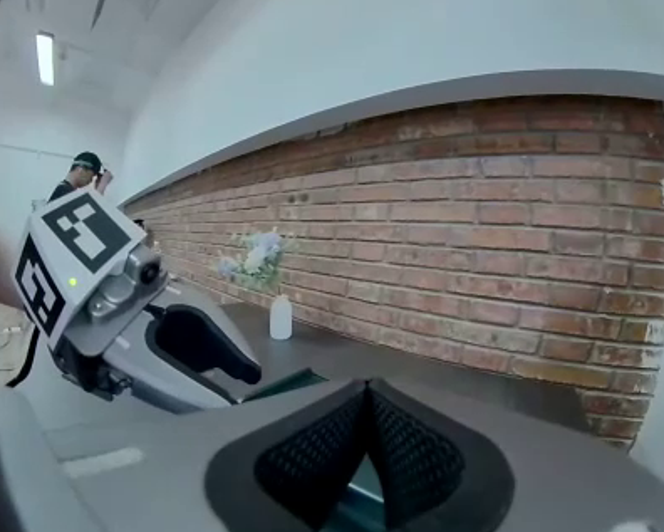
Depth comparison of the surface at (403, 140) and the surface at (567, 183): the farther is the surface at (403, 140).
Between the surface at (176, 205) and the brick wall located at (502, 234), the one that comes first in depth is the brick wall located at (502, 234).
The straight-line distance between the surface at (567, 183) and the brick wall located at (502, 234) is 7.4 in.
